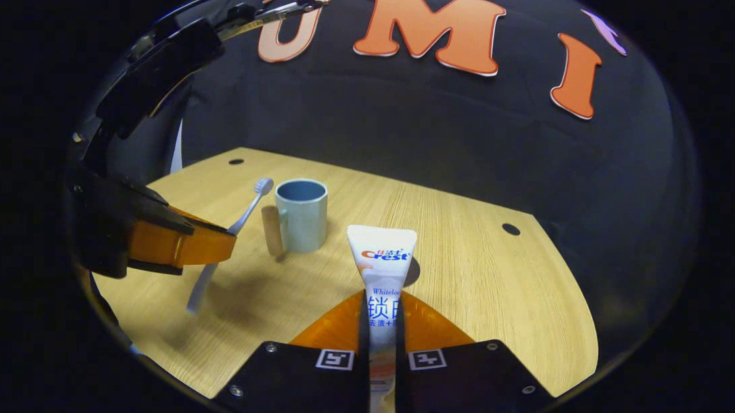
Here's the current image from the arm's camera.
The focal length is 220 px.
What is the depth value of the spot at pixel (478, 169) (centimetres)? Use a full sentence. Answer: The camera sees the spot at pixel (478, 169) at a depth of 46.3 cm.
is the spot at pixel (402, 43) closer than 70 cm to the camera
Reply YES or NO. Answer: YES
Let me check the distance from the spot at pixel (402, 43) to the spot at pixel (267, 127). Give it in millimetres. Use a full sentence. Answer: The real-world distance between the spot at pixel (402, 43) and the spot at pixel (267, 127) is approximately 499 mm.
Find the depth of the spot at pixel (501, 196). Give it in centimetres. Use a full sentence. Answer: The distance from the camera to the spot at pixel (501, 196) is 48.0 cm.
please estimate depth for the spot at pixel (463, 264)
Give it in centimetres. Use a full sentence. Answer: The camera sees the spot at pixel (463, 264) at a depth of 29.0 cm.
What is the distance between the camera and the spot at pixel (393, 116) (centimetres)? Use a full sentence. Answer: From where the picture was taken, the spot at pixel (393, 116) is about 46.1 cm away.
